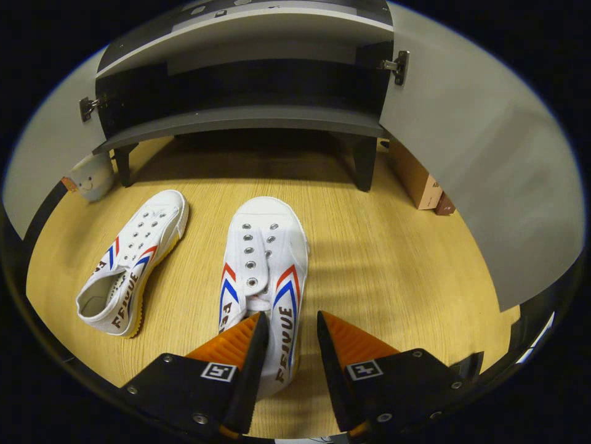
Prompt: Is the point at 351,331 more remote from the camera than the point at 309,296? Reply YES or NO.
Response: NO

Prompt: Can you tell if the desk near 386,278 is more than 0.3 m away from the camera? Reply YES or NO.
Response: NO

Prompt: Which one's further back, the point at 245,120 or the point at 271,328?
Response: the point at 245,120

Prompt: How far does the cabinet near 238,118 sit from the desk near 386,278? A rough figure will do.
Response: 0.27 m

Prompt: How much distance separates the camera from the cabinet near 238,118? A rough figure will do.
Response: 0.20 m

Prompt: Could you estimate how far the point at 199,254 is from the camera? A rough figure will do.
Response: 0.21 m

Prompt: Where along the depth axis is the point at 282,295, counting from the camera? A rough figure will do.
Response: 0.14 m

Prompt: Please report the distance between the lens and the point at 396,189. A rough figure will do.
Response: 0.30 m

